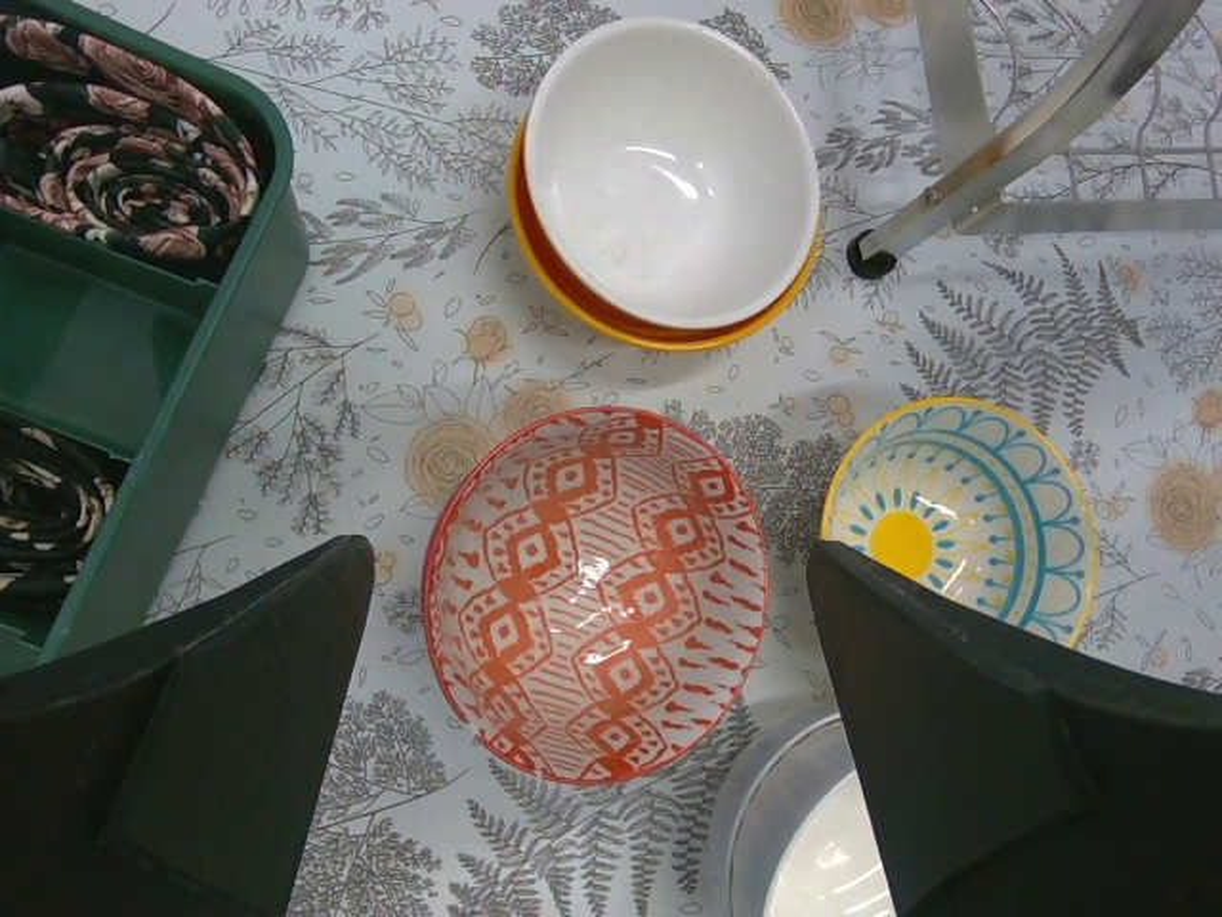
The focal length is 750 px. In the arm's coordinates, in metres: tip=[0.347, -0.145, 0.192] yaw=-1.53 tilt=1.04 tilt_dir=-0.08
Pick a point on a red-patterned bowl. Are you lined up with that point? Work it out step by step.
Red-patterned bowl: pixel (596, 597)
Going straight down, the gripper lands at: (524, 567)
Error right in the picture ~ 0.028 m
Error up in the picture ~ -0.011 m
Picture right, in the arm's axes = (cos(yaw), sin(yaw)) = (cos(-1.53), sin(-1.53)) = (0.041, -0.999)
Picture up, in the arm's axes = (-sin(yaw), cos(yaw)) = (0.999, 0.041)
Move = error right * picture right + error up * picture up = 0.028 * (0.041, -0.999) + (-0.011) * (0.999, 0.041) = (-0.010, -0.028) m
New position = tip + move = (0.347, -0.145) + (-0.010, -0.028) = (0.337, -0.173) m
Distance to move = sqrt((-0.010)**2 + (-0.028)**2) = 0.030 m
Lined up (within 0.02 m)? 0.030 >= 0.02, so no
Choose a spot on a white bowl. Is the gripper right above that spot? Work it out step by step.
White bowl: pixel (673, 172)
Going straight down, the gripper lands at: (524, 567)
Error right in the picture ~ 0.061 m
Error up in the picture ~ 0.167 m
Picture right, in the arm's axes = (cos(yaw), sin(yaw)) = (cos(-1.53), sin(-1.53)) = (0.041, -0.999)
Picture up, in the arm's axes = (-sin(yaw), cos(yaw)) = (0.999, 0.041)
Move = error right * picture right + error up * picture up = 0.061 * (0.041, -0.999) + 0.167 * (0.999, 0.041) = (0.169, -0.054) m
New position = tip + move = (0.347, -0.145) + (0.169, -0.054) = (0.516, -0.199) m
Distance to move = sqrt(0.169**2 + (-0.054)**2) = 0.177 m
Lined up (within 0.02 m)? 0.177 >= 0.02, so no
